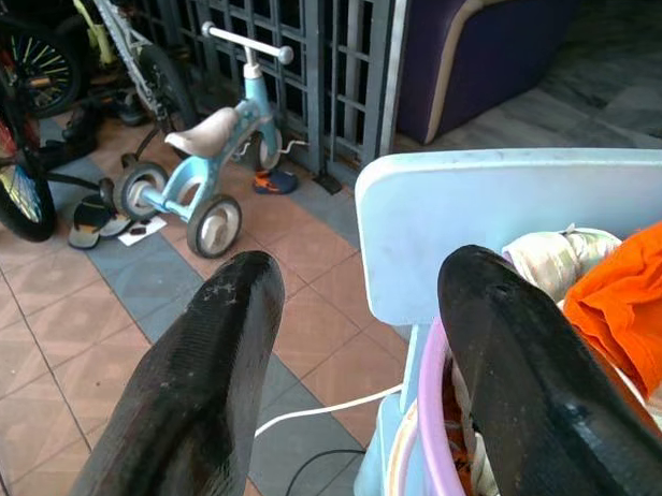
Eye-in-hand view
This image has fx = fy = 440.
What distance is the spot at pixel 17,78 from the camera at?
135.9cm
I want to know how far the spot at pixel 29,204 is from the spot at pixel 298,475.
99.2cm
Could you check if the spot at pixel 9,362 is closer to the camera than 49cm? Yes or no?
No
